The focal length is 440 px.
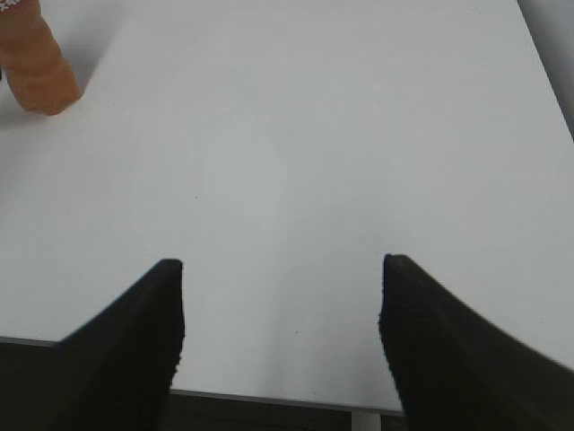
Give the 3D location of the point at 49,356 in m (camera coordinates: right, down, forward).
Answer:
(-0.040, 0.026, 0.074)

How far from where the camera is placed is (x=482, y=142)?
0.452m

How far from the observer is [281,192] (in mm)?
410

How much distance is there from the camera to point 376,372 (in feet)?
1.044

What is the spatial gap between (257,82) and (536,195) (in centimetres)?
30.8

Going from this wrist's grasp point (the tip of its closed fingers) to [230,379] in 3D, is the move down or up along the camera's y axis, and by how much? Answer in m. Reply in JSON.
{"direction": "down", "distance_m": 0.102}

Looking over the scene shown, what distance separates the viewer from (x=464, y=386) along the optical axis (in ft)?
0.238

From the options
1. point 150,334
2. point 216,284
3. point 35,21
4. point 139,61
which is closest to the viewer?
point 150,334

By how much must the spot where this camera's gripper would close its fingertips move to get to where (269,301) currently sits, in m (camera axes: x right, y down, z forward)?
(-0.014, 0.055, 0.227)

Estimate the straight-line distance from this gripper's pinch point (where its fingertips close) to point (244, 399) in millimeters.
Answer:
228

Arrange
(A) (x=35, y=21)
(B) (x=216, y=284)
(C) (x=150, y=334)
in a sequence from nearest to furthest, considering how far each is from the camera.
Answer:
1. (C) (x=150, y=334)
2. (B) (x=216, y=284)
3. (A) (x=35, y=21)

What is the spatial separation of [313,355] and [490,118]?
31.6 centimetres

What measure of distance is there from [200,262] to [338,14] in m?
0.390

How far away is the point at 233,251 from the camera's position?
0.373m

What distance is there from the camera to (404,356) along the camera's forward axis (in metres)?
0.103

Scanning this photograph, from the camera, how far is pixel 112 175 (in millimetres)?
418

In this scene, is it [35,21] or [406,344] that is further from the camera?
[35,21]

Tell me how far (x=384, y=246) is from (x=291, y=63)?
0.848 ft

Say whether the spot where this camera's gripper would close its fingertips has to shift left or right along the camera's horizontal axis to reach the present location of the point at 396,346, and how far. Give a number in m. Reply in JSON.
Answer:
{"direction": "right", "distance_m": 0.027}

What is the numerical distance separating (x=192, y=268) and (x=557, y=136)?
389 millimetres

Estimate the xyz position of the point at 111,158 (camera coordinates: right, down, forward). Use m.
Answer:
(-0.173, -0.040, 0.431)

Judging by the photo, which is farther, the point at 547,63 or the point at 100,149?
the point at 547,63

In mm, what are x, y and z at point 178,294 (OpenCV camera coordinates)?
(-28, 24, 113)

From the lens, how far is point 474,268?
0.368m

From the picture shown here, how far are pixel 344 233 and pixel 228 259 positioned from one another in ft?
0.340

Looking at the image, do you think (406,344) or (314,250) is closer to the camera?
(406,344)

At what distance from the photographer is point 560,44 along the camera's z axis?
54.9cm
